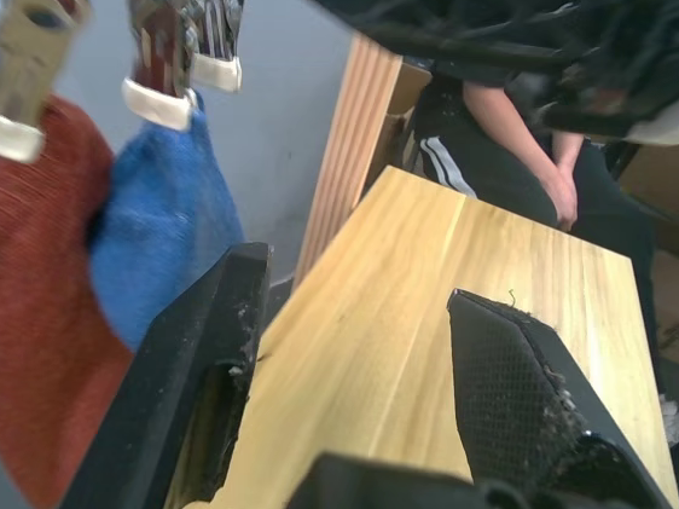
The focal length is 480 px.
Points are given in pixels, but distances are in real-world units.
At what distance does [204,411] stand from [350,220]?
38.8 centimetres

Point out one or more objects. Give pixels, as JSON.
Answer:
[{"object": "seated person", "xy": [511, 126]}]

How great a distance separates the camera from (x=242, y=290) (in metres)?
0.076

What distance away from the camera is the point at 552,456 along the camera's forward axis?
0.210 ft

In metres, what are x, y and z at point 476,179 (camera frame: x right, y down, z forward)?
(0.262, -0.143, 0.915)

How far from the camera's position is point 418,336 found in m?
0.333

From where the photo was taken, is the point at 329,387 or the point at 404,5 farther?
the point at 329,387

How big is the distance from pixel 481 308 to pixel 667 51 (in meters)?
0.075

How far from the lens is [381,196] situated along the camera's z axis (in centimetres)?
48.3

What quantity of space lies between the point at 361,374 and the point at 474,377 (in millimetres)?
222

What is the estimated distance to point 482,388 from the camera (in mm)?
84

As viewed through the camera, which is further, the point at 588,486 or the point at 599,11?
the point at 599,11

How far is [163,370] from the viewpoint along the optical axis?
6.3cm

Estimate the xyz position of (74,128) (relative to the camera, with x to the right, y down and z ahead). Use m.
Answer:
(-0.064, -0.030, 0.112)

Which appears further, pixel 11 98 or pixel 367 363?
pixel 367 363

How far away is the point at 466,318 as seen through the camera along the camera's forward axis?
97 mm

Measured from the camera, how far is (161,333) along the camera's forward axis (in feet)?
0.228

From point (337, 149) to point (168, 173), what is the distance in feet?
1.024
